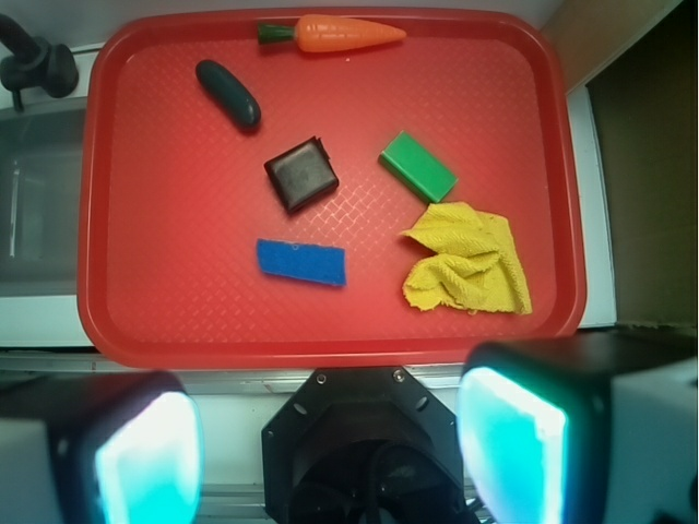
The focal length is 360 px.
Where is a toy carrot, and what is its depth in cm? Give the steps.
Pixel: (334, 33)
Endpoints: (258, 33), (405, 33)
Size in the image = 405 - 258 = 147 px
Actual size ~ 12.3 cm
Depth = focal length * actual size / size in the image = 360 * 12.3 / 147 = 30.1 cm
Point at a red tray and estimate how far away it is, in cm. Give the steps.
Pixel: (164, 294)
Endpoints: (82, 192), (575, 183)
Size in the image = sqrt((575 - 82)**2 + (192 - 183)**2) = 493 px
Actual size ~ 40.8 cm
Depth = focal length * actual size / size in the image = 360 * 40.8 / 493 = 29.8 cm
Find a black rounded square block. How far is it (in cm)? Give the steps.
Pixel: (301, 173)
Endpoints: (276, 189), (329, 161)
Size in the image = sqrt((329 - 276)**2 + (189 - 161)**2) = 60 px
Actual size ~ 4.6 cm
Depth = focal length * actual size / size in the image = 360 * 4.6 / 60 = 27.6 cm
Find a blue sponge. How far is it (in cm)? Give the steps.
Pixel: (301, 262)
Endpoints: (258, 257), (344, 268)
Size in the image = sqrt((344 - 258)**2 + (268 - 257)**2) = 87 px
Actual size ~ 6.7 cm
Depth = focal length * actual size / size in the image = 360 * 6.7 / 87 = 27.7 cm
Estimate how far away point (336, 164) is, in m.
0.299
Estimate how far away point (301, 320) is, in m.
0.288
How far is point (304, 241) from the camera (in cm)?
29.3
